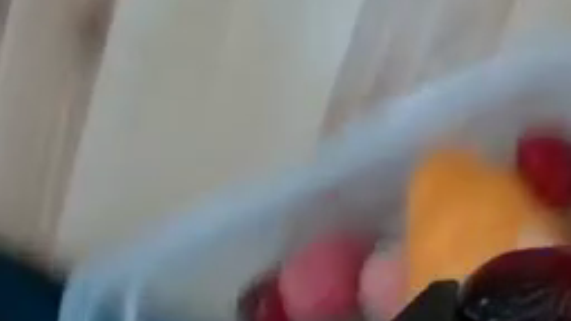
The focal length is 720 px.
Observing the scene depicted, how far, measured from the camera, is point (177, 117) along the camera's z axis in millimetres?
272

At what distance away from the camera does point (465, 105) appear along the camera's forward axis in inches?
8.73

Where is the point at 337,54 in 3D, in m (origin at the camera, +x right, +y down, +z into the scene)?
(0.018, -0.035, 0.241)

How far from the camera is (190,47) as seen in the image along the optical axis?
26.7cm

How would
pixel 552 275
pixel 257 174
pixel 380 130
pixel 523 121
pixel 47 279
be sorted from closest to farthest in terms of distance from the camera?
pixel 552 275
pixel 523 121
pixel 380 130
pixel 257 174
pixel 47 279

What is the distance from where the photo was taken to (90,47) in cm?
28.6

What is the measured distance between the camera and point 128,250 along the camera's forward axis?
0.289 metres

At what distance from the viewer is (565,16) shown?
0.204 meters

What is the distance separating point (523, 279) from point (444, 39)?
144 millimetres

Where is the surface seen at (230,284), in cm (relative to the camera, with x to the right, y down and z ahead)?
(-1.8, 4.4, 26.9)

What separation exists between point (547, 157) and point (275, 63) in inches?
3.96

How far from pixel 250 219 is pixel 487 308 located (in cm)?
17.7

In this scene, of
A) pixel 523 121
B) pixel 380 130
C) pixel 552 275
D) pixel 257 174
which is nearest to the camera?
pixel 552 275

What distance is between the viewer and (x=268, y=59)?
0.253 meters

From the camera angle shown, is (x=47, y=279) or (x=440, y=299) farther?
(x=47, y=279)

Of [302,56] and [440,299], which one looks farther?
[302,56]

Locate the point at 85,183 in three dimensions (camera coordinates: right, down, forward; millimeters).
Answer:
(-72, 9, 294)

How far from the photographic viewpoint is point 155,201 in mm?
280

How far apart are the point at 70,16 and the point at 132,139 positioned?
50mm

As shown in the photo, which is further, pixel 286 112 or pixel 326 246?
pixel 286 112

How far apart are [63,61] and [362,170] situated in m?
0.124

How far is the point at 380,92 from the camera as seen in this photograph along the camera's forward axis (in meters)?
0.235

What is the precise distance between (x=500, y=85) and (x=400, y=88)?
3.3 cm
